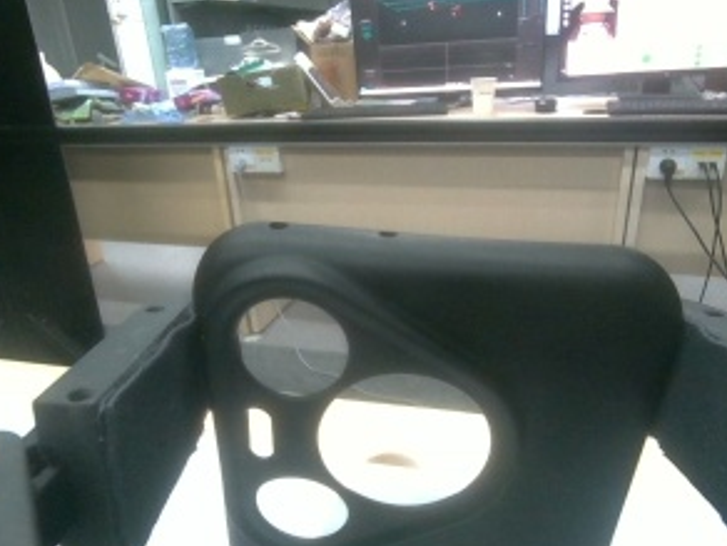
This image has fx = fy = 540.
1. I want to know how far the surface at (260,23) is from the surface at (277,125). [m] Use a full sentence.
A string stretched from the surface at (260,23) to the surface at (277,125) would measure 3.87 meters.
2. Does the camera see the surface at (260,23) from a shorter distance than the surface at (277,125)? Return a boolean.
false
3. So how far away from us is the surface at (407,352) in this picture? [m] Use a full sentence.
By my estimate, the surface at (407,352) is 0.09 meters from the camera.
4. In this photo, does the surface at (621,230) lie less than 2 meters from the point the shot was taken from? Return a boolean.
true
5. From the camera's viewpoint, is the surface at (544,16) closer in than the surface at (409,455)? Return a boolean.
false
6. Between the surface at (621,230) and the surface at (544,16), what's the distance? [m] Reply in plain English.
Straight-line distance, the surface at (621,230) to the surface at (544,16): 0.68 meters.
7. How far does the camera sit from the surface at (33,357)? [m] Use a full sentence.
From where the picture was taken, the surface at (33,357) is about 1.50 meters away.
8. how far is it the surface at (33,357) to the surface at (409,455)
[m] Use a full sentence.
The direct distance between the surface at (33,357) and the surface at (409,455) works out to 1.45 meters.
